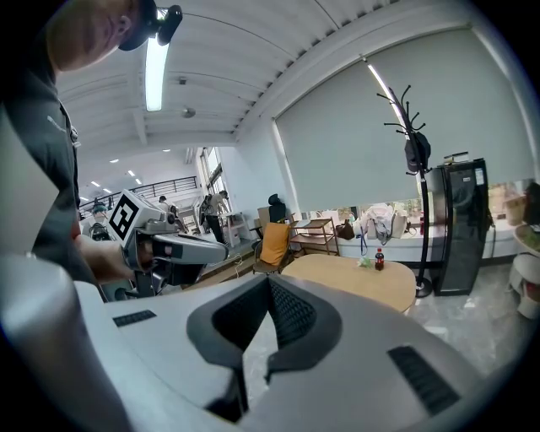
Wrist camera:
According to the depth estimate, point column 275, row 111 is 192 cm from the camera.
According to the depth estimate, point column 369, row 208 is 136 cm from the camera.
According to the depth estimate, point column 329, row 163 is 165 cm from the camera.
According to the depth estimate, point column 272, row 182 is 232 cm from the camera.
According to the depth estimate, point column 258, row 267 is 139 cm from the camera.
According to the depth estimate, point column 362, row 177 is 136 cm from the camera.
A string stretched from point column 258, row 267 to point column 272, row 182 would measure 152 cm.
